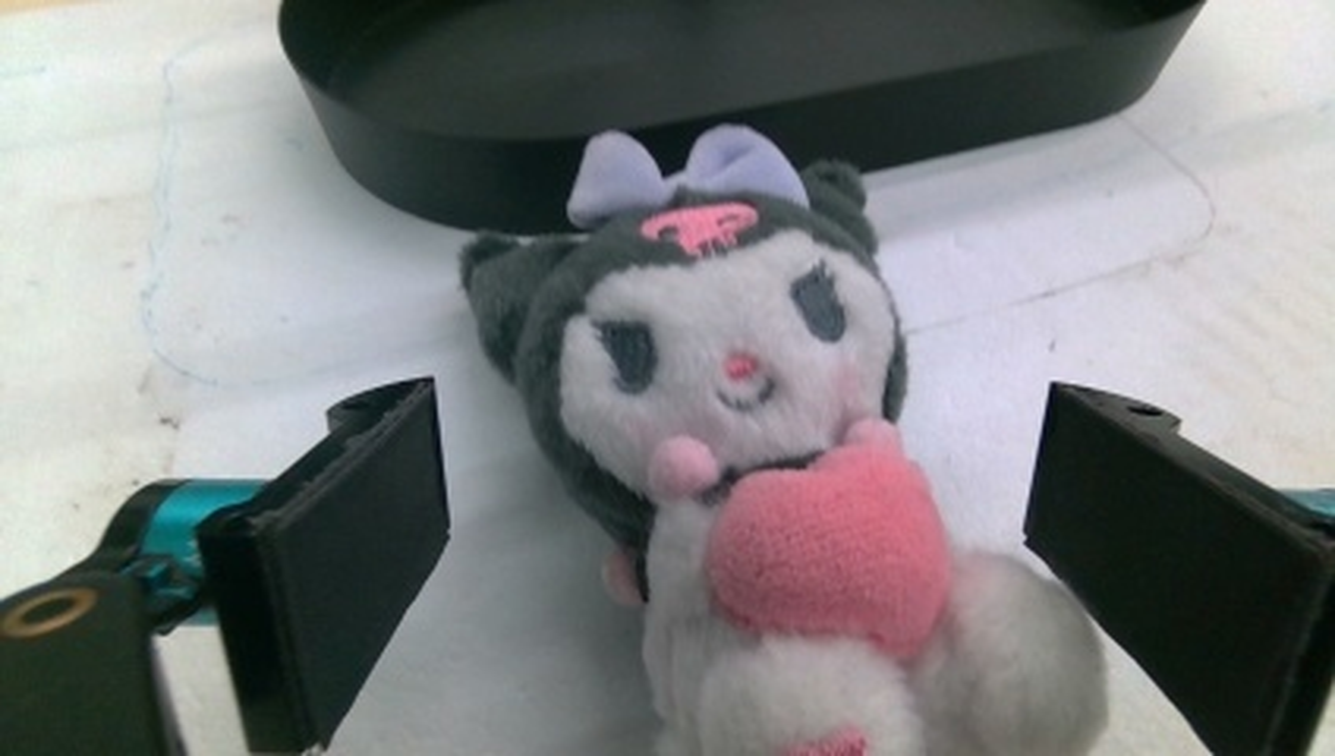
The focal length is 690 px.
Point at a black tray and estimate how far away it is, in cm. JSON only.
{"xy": [464, 89], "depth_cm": 22.0}
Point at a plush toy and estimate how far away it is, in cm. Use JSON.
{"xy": [694, 338], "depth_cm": 9.4}
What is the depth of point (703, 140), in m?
0.128
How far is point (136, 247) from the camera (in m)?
0.178
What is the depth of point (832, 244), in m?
0.103
